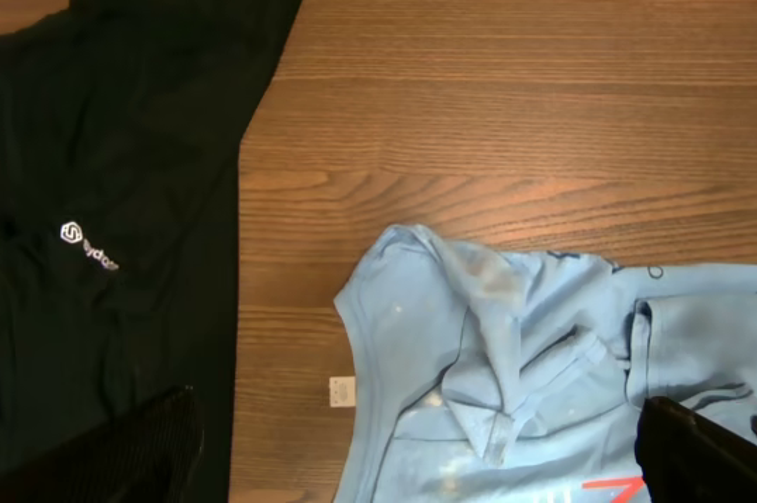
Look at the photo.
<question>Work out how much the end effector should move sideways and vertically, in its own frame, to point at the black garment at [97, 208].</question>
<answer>left by 28.3 cm / down by 6.8 cm</answer>
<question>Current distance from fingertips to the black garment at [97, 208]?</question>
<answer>41.7 cm</answer>
